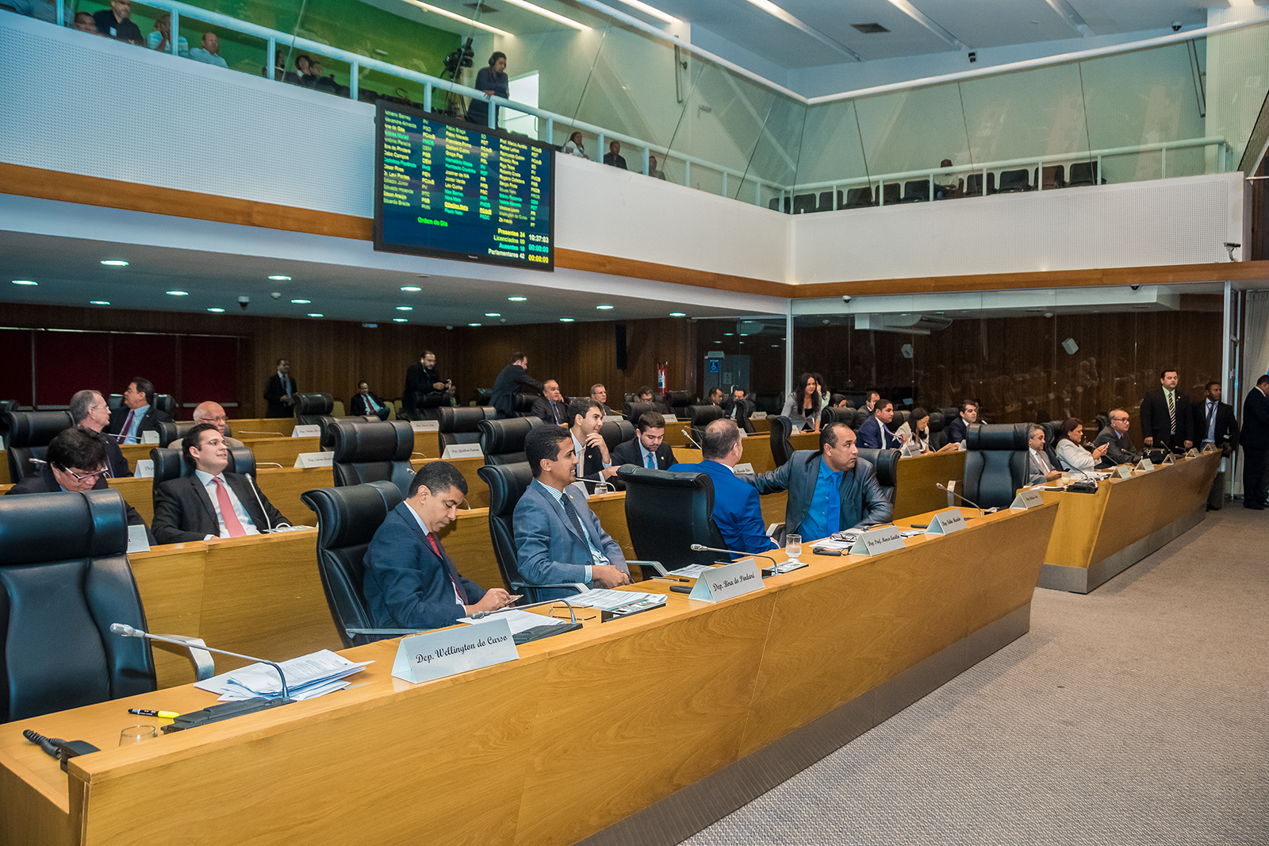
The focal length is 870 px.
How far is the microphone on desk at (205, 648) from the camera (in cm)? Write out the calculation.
Opposite edges: (111, 624), (290, 697)
Actual size ≈ 40.2 cm
Apparent size = √((290 - 111)² + (697 - 624)²) = 193 px
Distance = focal length · actual size / apparent size = 870 · 40.2 / 193 = 181.2 cm
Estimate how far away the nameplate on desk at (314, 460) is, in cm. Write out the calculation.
Opposite edges: (295, 461), (333, 458)
Actual size ≈ 25.6 cm
Apparent size = √((333 - 295)² + (461 - 458)²) = 38 px
Distance = focal length · actual size / apparent size = 870 · 25.6 / 38 = 586.1 cm
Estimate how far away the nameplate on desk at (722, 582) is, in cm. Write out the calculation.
Opposite edges: (688, 596), (761, 574)
Actual size ≈ 23.5 cm
Apparent size = √((761 - 688)² + (596 - 574)²) = 76 px
Distance = focal length · actual size / apparent size = 870 · 23.5 / 76 = 269.0 cm
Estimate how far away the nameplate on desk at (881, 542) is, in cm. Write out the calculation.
Opposite edges: (850, 550), (903, 537)
Actual size ≈ 21.4 cm
Apparent size = √((903 - 850)² + (550 - 537)²) = 55 px
Distance = focal length · actual size / apparent size = 870 · 21.4 / 55 = 338.5 cm
